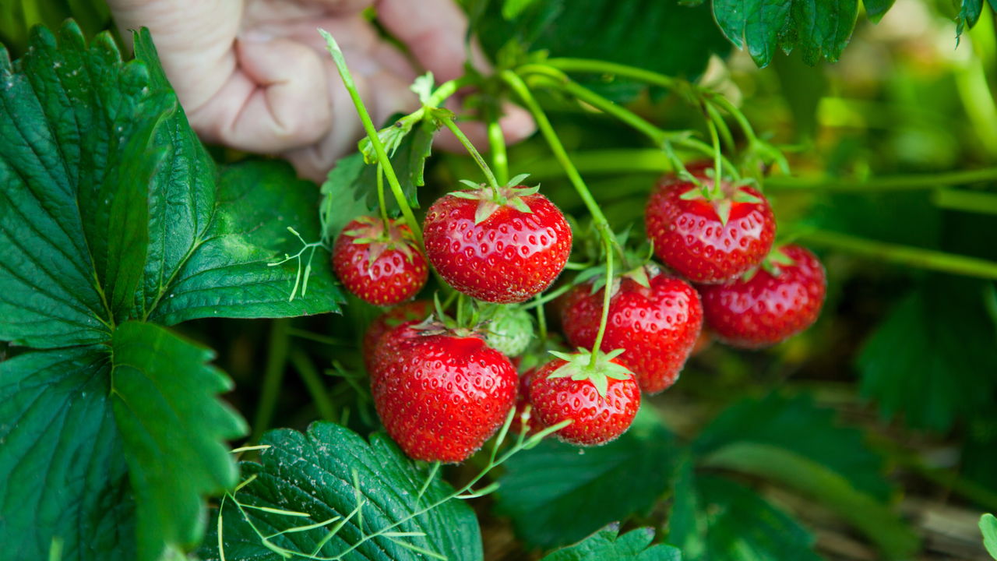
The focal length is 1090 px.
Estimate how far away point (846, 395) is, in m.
0.411
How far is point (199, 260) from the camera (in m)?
0.230
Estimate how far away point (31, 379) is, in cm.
21.5
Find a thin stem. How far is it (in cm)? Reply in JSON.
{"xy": [373, 135], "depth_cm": 21.4}
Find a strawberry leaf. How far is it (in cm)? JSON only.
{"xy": [338, 492], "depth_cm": 23.0}
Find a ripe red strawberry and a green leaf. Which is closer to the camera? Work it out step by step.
Ripe red strawberry: pixel (498, 242), depth: about 21.1 cm
Green leaf: pixel (821, 492), depth: about 33.4 cm
Depths: 21.1 < 33.4
Closer: ripe red strawberry
